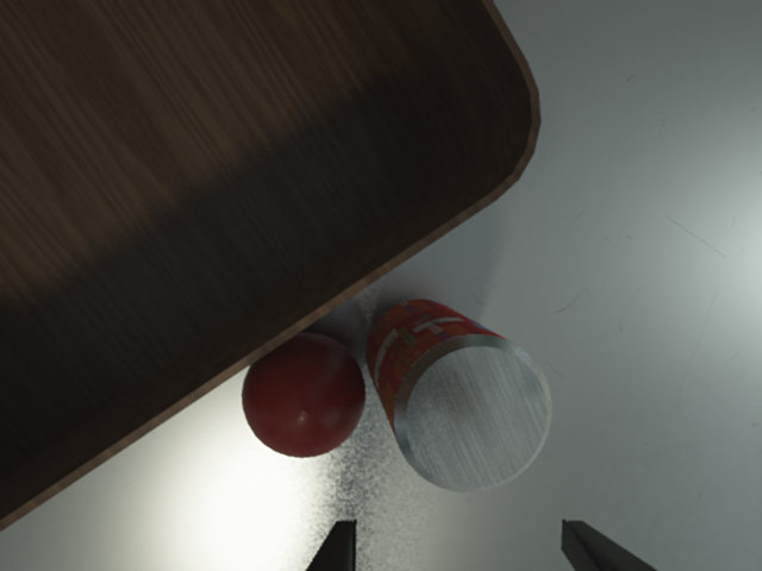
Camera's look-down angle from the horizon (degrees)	81°
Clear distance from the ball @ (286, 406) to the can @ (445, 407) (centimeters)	0.4 cm
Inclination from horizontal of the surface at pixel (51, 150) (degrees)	0°
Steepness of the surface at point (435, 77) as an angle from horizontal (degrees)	90°
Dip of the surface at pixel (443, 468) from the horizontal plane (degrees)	0°
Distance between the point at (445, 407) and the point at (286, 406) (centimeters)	8.7 cm
